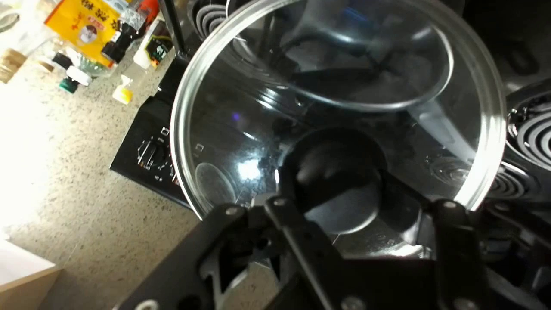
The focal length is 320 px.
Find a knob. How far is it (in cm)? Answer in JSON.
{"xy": [152, 152], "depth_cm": 64.2}
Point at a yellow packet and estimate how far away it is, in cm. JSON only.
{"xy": [81, 20], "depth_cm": 56.4}
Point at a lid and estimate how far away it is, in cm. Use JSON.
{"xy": [121, 94], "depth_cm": 68.5}
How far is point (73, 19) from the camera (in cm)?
55.6
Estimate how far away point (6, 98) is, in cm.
74.3
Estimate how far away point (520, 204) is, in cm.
56.5
